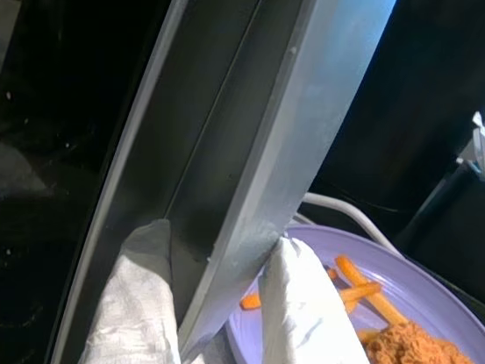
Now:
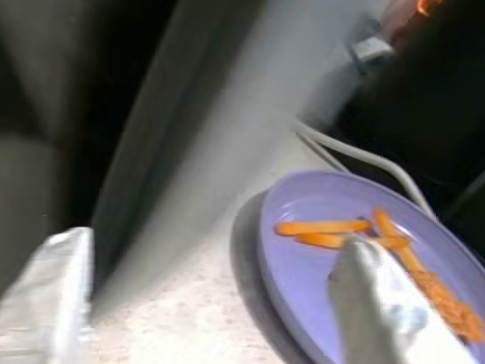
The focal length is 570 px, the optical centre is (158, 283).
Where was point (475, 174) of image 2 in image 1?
[426, 198]
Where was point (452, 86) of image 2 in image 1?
[387, 112]
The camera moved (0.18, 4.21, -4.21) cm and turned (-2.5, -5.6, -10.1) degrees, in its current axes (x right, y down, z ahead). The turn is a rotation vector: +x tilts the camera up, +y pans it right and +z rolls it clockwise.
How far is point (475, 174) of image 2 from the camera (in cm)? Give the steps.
Match in image 1: (426, 198)
Lens distortion: small
With the camera's turn undone = (426, 198) rotated by (2.5, 5.6, 10.1) degrees = (513, 224)
Disparity in y = 224 - 174 = 50 px
Pixels from centre = 224 - 283 = -59 px
Depth = (focal length * move down - pixels from centre * move ahead) / disparity = (570 * 4.21 - (-59) * (-4.21)) / 50 = (2399.7 - 248.39) / 50 = 2151.31 / 50 = 43.0 cm
